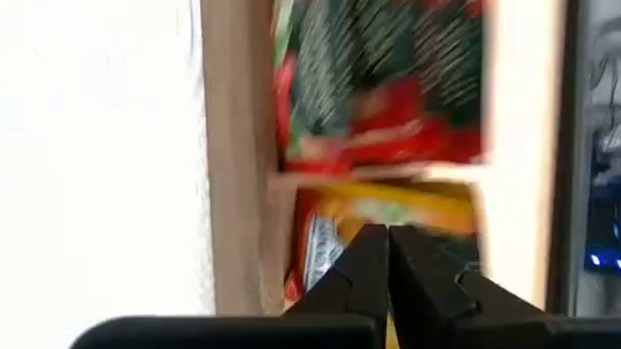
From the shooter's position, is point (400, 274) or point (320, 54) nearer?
point (400, 274)

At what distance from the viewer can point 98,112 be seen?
14.2 cm

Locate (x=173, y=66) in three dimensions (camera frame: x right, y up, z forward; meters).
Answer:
(-0.051, 0.040, 0.154)

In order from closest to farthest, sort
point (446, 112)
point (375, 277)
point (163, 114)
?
point (375, 277), point (446, 112), point (163, 114)

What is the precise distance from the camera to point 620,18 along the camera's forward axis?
2045 mm

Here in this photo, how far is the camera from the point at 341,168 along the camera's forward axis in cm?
13.8

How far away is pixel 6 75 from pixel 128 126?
0.04 m

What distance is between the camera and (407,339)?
8.2cm

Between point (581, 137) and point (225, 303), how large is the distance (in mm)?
299

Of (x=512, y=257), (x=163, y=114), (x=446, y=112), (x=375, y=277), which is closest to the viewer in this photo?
(x=375, y=277)

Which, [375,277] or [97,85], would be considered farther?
[97,85]

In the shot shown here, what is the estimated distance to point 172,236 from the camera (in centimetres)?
15.7

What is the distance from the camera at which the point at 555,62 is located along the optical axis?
1.003 feet

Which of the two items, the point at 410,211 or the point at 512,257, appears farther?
the point at 512,257

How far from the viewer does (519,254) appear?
28.8 cm

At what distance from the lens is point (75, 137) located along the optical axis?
13.9 centimetres

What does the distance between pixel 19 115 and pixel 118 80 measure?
3.1 centimetres

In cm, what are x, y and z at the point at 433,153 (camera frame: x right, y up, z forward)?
(4.1, 0.7, 12.9)

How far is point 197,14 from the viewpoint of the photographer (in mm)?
158

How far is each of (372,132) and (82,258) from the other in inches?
4.19

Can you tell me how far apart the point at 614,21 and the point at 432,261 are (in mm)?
2738

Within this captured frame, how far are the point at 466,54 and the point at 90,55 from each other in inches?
4.89

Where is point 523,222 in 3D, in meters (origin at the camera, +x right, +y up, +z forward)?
(0.161, -0.036, 0.289)
